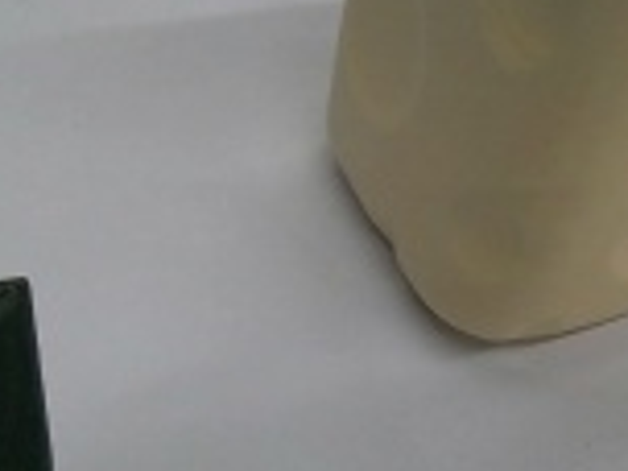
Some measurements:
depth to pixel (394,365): 7.4 inches
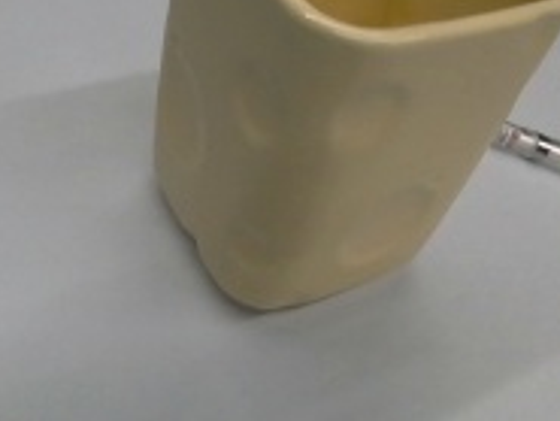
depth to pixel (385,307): 9.0 inches
